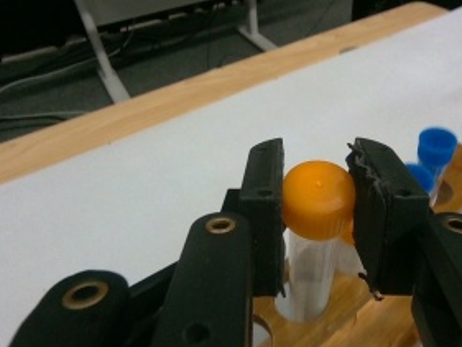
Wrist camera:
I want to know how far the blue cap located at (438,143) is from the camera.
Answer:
159 mm
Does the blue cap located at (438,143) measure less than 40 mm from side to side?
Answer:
yes
